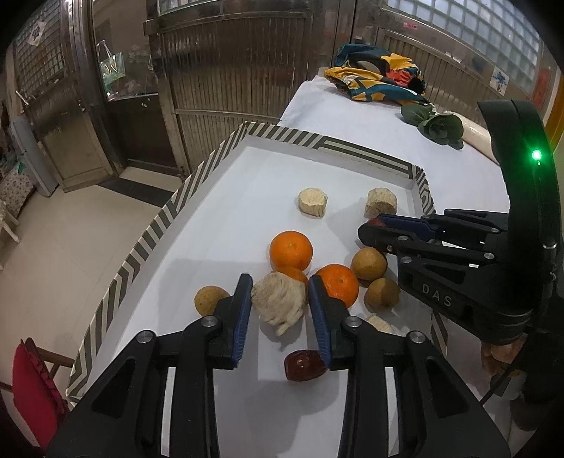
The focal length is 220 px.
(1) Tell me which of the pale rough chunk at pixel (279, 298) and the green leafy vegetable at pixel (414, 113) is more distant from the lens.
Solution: the green leafy vegetable
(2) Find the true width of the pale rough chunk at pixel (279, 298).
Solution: 30 mm
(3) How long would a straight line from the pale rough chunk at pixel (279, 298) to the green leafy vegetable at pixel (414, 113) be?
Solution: 486 mm
